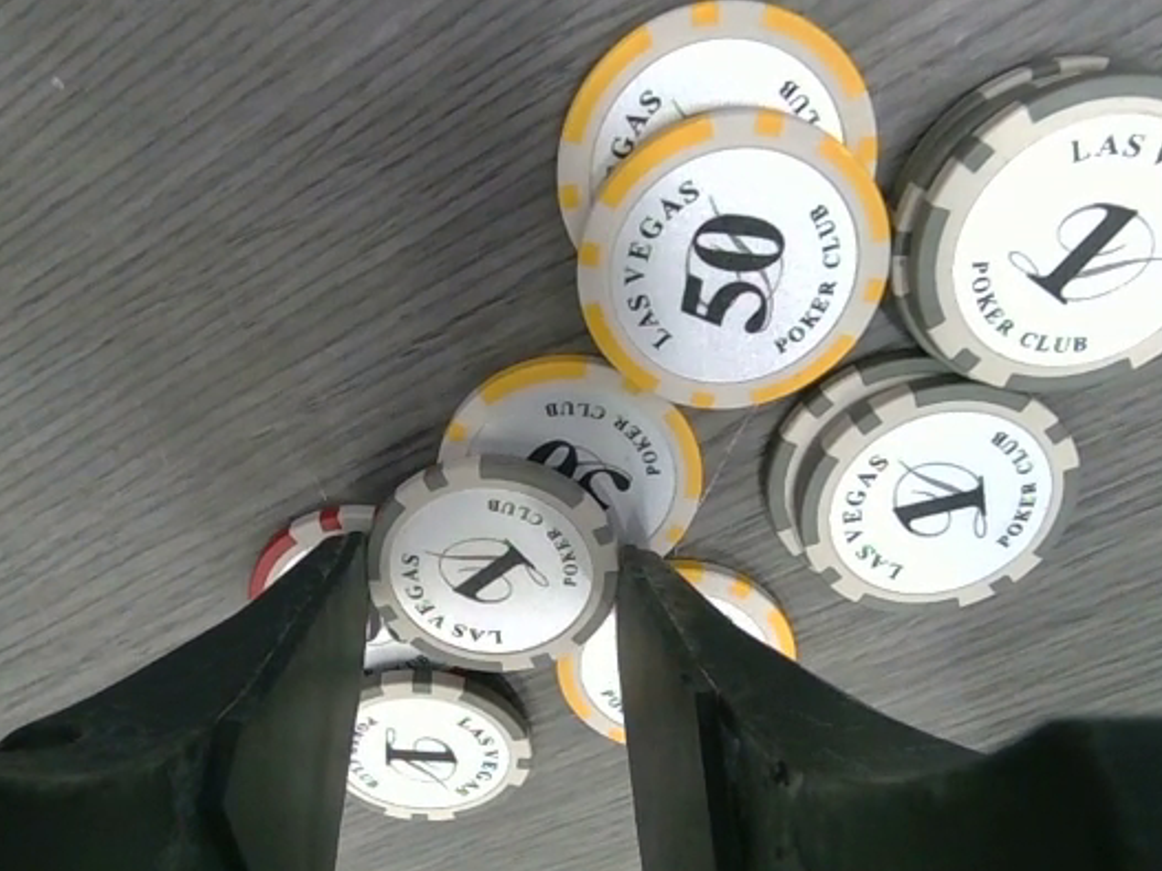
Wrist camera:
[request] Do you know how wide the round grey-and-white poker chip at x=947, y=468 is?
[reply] Probably around 3.9 centimeters.
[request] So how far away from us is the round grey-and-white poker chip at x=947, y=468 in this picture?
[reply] Roughly 13.6 centimeters from the viewpoint.
